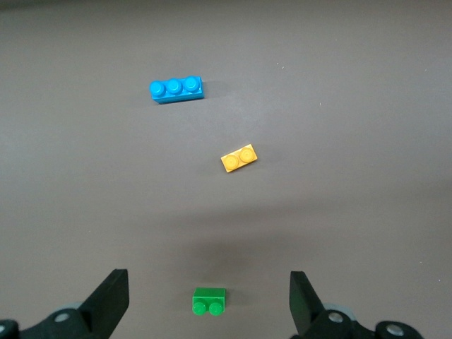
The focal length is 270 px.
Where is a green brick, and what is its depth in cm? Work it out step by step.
Pixel: (208, 302)
Endpoints: (192, 301), (225, 301)
Apparent span = 225 − 192 = 33 px
True span ≈ 6.3 cm
Distance = focal length × true span / apparent span = 270 × 6.3 / 33 = 51.5 cm
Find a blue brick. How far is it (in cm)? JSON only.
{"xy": [176, 90], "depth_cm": 49.4}
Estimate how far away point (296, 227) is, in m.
0.551
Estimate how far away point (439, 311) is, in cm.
55.4
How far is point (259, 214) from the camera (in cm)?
55.2
